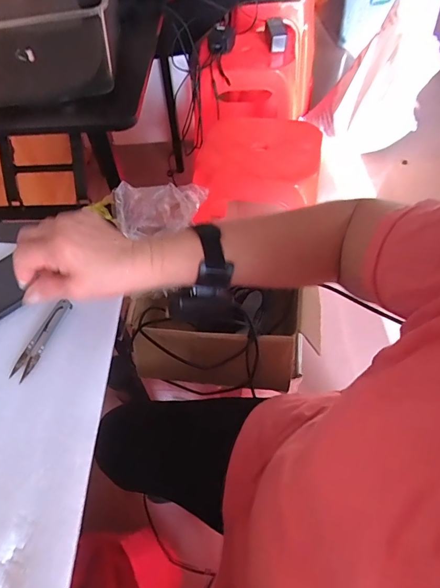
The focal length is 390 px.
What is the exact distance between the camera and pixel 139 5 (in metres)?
0.828

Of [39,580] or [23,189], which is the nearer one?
[39,580]

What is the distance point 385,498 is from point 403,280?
152 millimetres

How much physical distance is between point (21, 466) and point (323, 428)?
283 millimetres

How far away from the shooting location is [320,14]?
2003mm

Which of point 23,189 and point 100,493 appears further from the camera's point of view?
point 23,189

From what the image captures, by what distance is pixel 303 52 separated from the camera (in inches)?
60.44

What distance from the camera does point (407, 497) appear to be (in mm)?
234

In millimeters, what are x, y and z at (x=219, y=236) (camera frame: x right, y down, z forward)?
(-3, -56, 384)

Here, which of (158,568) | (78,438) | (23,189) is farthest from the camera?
(23,189)

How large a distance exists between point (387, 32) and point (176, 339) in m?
1.438

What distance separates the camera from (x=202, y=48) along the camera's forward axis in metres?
1.237

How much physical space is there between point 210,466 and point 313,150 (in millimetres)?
868

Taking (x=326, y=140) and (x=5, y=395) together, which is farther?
(x=326, y=140)

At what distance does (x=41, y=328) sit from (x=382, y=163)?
1.681 meters

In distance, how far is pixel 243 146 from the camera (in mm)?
1023

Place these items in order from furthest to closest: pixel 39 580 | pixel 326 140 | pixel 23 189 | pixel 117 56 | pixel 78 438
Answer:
1. pixel 326 140
2. pixel 23 189
3. pixel 117 56
4. pixel 78 438
5. pixel 39 580

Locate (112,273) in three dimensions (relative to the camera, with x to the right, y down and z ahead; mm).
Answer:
(-99, -18, 342)

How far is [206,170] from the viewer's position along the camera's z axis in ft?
3.296

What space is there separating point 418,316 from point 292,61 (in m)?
1.296

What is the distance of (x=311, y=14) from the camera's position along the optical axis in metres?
1.764

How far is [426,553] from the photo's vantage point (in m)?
0.217

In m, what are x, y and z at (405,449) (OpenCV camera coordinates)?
(0.113, 0.097, 0.250)
